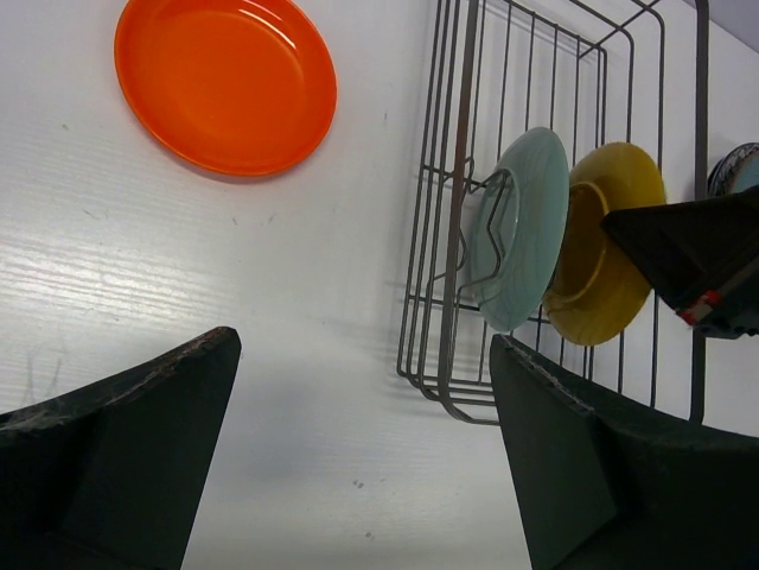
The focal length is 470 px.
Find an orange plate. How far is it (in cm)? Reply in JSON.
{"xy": [227, 83], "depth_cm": 33.3}
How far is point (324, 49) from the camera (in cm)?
35.5
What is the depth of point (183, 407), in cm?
11.1
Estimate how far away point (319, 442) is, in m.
0.35
